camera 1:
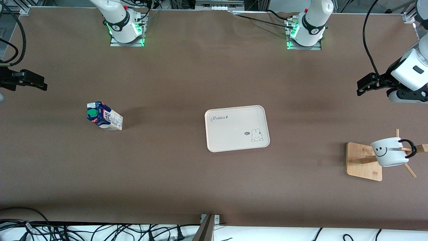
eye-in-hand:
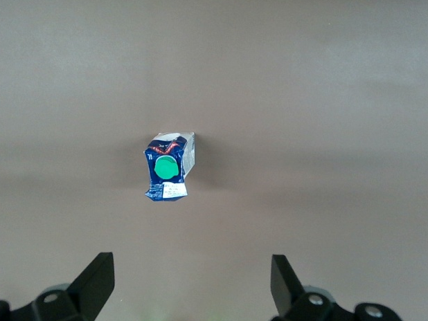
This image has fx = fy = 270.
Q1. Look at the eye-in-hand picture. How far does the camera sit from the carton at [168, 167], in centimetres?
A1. About 38.0 centimeters

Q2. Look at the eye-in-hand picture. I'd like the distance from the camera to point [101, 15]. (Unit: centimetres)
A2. About 50.5 centimeters

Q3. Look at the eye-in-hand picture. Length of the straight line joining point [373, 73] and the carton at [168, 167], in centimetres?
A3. About 45.6 centimeters

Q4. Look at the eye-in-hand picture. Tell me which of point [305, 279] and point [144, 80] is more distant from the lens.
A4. Point [305, 279]

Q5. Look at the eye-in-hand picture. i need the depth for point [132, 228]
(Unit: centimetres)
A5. About 61.4 centimeters

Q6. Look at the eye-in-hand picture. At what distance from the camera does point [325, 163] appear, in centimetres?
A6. About 58.2 centimeters

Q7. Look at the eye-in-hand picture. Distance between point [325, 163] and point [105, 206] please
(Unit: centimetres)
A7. About 49.7 centimeters

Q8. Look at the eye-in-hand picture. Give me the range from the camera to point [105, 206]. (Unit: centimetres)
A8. About 59.9 centimeters

